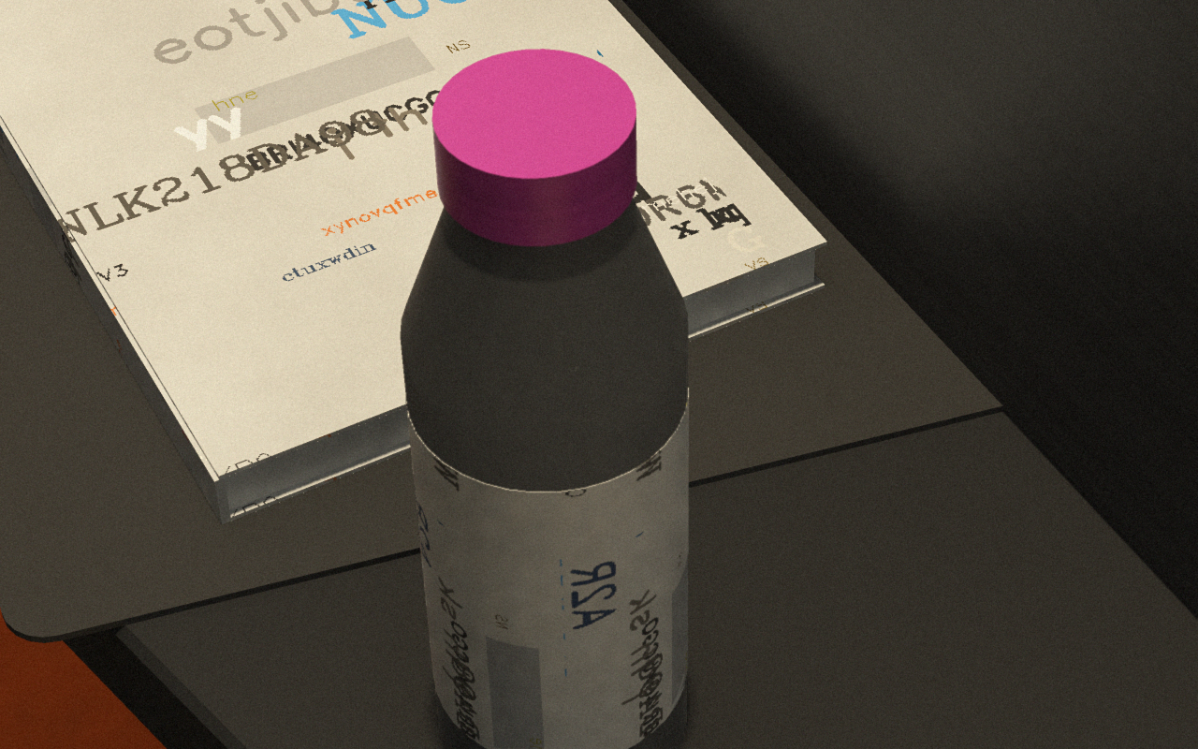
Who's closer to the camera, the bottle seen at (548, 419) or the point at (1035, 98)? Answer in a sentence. I'd say the bottle seen at (548, 419).
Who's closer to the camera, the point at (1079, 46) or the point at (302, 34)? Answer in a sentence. I'd say the point at (1079, 46).
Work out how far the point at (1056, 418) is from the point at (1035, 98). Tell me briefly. Close to 7.0 centimetres.
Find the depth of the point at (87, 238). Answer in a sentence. I'd estimate 56.9 centimetres.
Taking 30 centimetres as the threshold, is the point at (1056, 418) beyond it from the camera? Yep.
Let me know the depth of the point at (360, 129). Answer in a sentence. Its depth is about 59.2 centimetres.
